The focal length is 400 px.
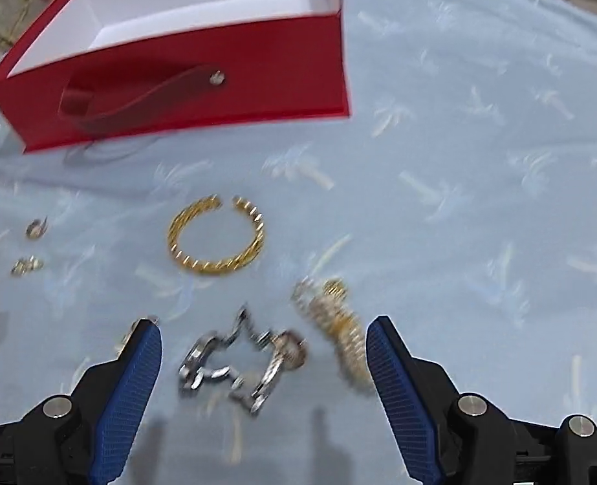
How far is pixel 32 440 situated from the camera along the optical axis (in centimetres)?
5.8

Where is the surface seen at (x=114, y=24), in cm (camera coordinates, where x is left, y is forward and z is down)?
(25.0, 45.5, -30.2)

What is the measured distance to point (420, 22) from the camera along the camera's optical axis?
0.393 meters

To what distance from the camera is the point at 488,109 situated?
12.02 inches

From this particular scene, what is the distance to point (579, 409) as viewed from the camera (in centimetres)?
15.4

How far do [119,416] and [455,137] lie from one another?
28.8cm

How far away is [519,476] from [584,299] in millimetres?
174

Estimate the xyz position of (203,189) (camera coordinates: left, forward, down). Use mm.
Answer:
(65, 270, -36)

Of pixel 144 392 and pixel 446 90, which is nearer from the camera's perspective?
pixel 144 392

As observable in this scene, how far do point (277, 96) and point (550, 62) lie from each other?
1.061 ft

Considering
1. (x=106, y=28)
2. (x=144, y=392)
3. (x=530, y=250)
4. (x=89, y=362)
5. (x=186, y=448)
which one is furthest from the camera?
(x=106, y=28)

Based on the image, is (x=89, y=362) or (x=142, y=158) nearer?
(x=89, y=362)

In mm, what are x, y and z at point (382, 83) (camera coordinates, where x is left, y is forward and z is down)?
(-78, 337, -142)

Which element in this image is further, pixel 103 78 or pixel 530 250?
pixel 103 78

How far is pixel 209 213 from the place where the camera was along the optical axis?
25.6 centimetres

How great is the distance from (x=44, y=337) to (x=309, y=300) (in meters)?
0.161

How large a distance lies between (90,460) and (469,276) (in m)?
0.202

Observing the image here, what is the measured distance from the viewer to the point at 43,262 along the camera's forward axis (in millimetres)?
241

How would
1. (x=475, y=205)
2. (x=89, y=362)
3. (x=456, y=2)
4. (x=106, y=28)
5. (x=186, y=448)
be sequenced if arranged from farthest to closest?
(x=106, y=28), (x=456, y=2), (x=475, y=205), (x=89, y=362), (x=186, y=448)

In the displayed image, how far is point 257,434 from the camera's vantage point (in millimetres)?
168

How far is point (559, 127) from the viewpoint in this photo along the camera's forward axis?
11.32 inches

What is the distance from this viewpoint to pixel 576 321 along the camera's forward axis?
0.603 feet

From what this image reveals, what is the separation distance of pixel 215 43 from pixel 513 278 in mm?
246
